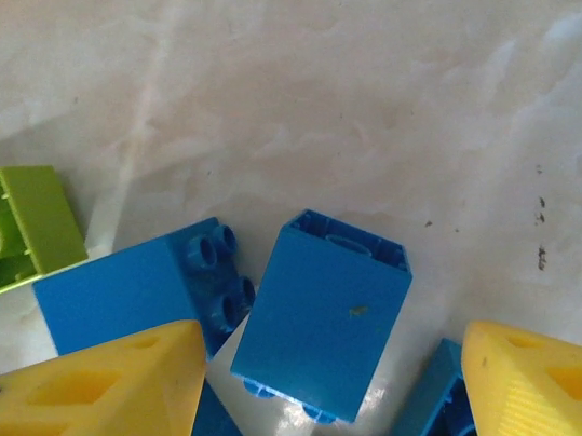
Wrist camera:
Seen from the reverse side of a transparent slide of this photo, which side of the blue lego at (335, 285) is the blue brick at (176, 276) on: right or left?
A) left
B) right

B

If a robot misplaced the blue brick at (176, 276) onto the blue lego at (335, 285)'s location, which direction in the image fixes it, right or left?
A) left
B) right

A

